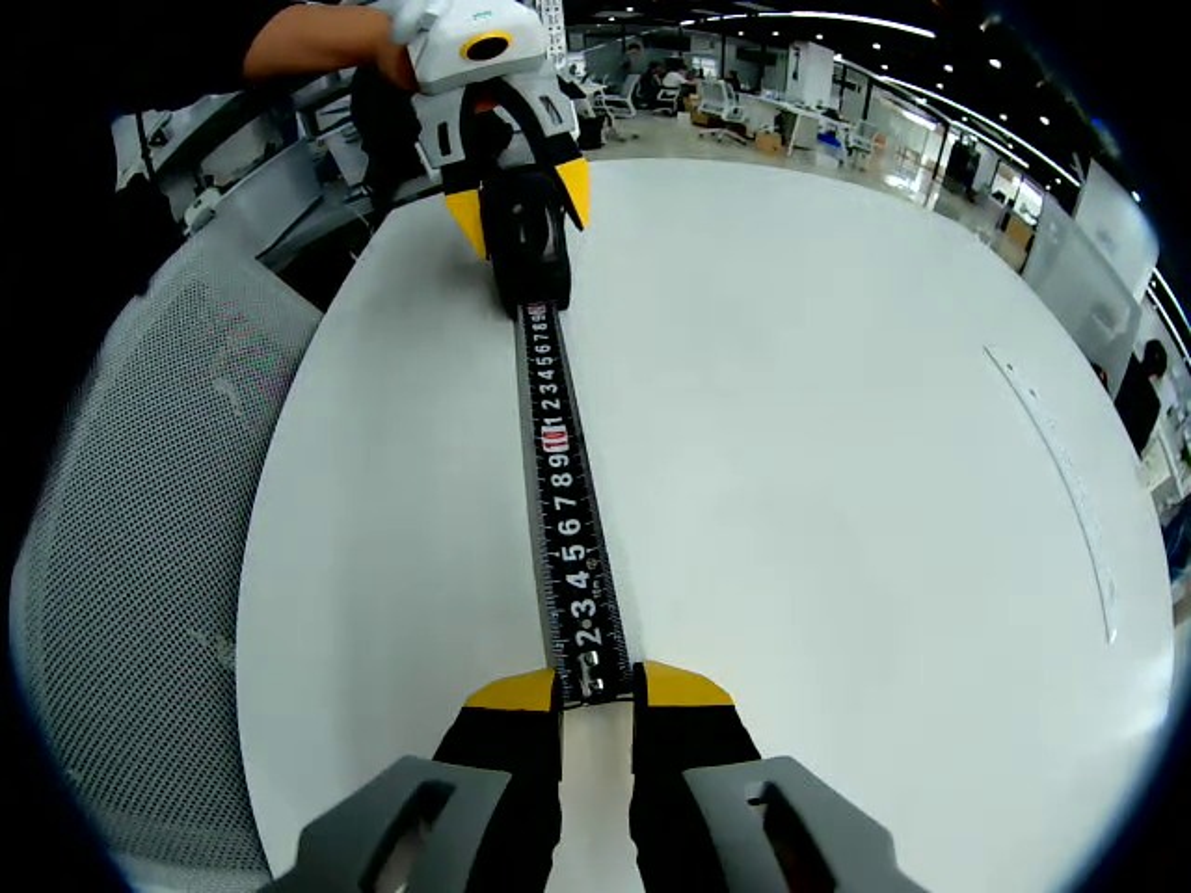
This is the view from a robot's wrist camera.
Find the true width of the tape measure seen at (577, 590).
The tape measure seen at (577, 590): about 2.4 centimetres.
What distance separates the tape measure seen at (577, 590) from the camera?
Roughly 12.9 centimetres.
